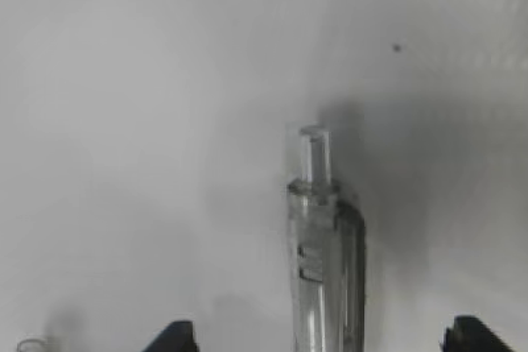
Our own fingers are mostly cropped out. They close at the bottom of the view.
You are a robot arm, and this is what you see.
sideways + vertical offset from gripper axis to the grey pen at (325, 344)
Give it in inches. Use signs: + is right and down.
[0.1, 0.4]
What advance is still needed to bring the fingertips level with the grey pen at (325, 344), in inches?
0.4
